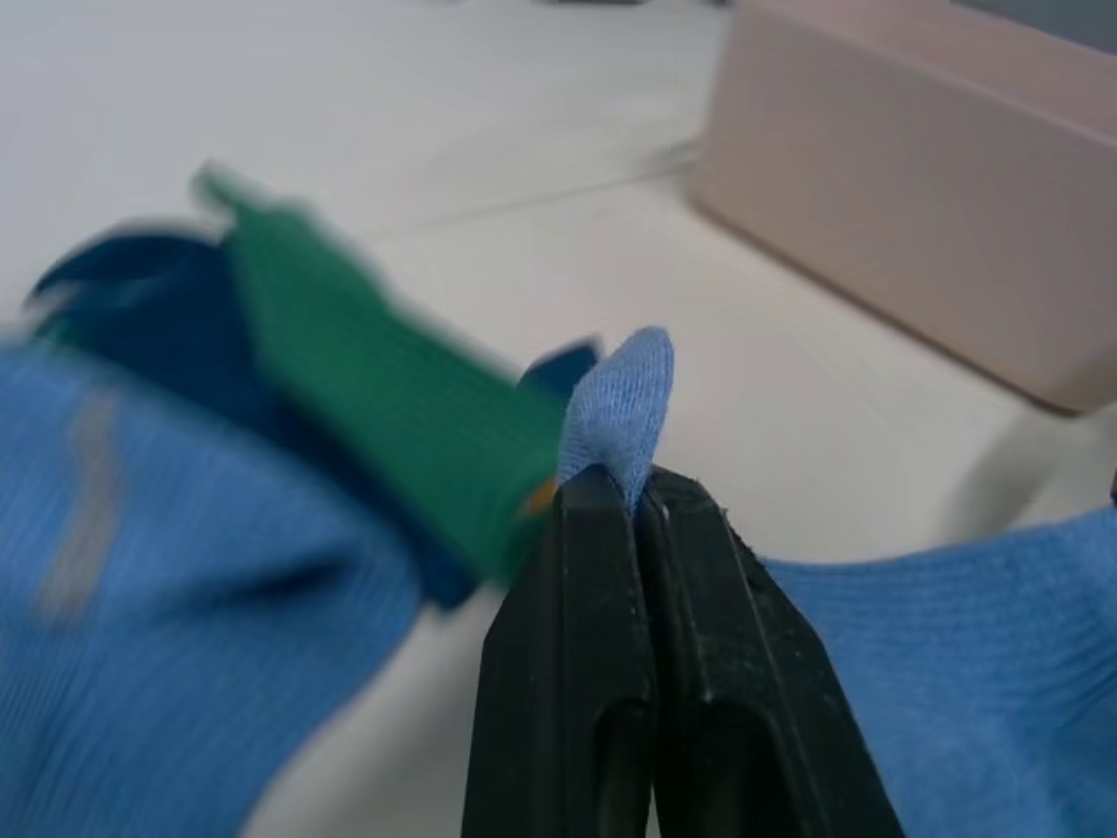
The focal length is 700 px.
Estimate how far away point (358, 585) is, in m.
0.154
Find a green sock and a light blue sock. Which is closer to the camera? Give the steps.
Green sock: pixel (397, 397), depth ≈ 16.4 cm
Light blue sock: pixel (618, 405), depth ≈ 9.1 cm
Depths: 9.1 < 16.4
Closer to the camera: light blue sock
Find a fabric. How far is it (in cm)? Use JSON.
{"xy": [199, 601], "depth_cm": 13.4}
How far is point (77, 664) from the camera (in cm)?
12.0
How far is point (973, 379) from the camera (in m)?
0.295
